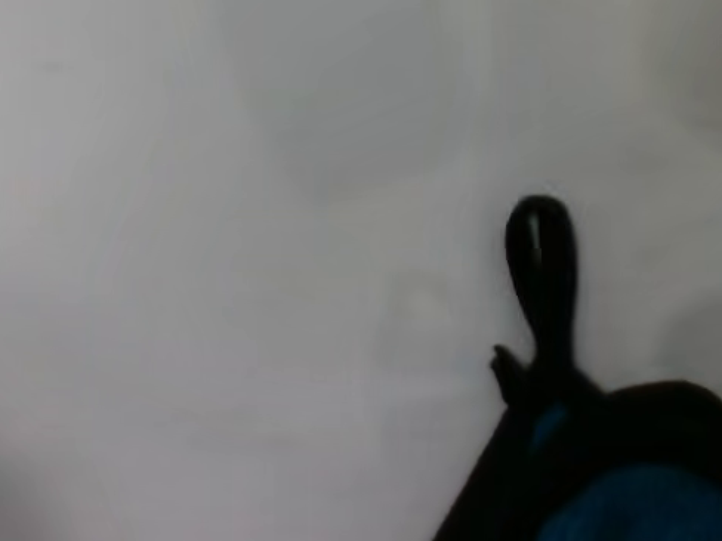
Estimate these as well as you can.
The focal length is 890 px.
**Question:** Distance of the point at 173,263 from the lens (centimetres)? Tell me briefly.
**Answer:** Measured from the camera, the point at 173,263 is 22.0cm away.

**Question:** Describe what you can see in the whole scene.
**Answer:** Most of the view is a blurry, pale grey surface with some soft darker patches. In the lower right there is a dark object with a black loop sticking up from it and some blue areas on it.

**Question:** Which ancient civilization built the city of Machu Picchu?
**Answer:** The Inca

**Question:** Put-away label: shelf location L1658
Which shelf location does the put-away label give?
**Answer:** Shelf location L1658

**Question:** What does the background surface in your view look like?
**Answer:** It is a plain, pale grey surface with faint, blurry darker patches.

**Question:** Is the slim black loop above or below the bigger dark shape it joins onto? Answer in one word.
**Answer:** Above

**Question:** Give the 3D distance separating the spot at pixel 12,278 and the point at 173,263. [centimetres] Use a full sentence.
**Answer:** The straight-line distance between the spot at pixel 12,278 and the point at 173,263 is 4.1cm.

